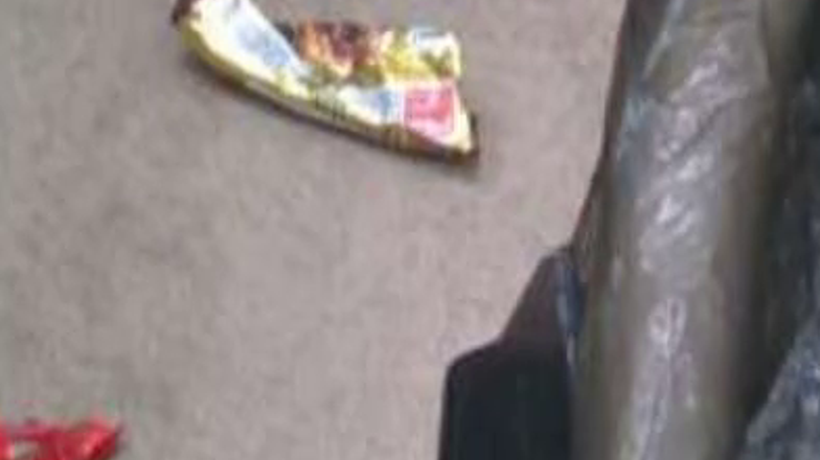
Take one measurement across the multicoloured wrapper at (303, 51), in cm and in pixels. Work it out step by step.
Actual span ≈ 18.9 cm
Endpoints: (174, 10), (464, 104)
Span in the image = sqrt((464 - 174)^2 + (104 - 10)^2) = 305 px
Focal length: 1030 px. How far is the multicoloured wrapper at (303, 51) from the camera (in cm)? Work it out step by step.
Distance from the camera = focal length * actual span / span in the image = 1030 * 18.9 / 305 = 63.8 cm
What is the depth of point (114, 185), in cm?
58.0
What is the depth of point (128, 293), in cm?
54.1
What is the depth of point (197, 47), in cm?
64.7
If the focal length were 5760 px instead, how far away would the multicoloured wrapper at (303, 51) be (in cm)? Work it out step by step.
Distance from the camera = focal length * actual span / span in the image = 5760 * 18.9 / 305 = 356.9 cm
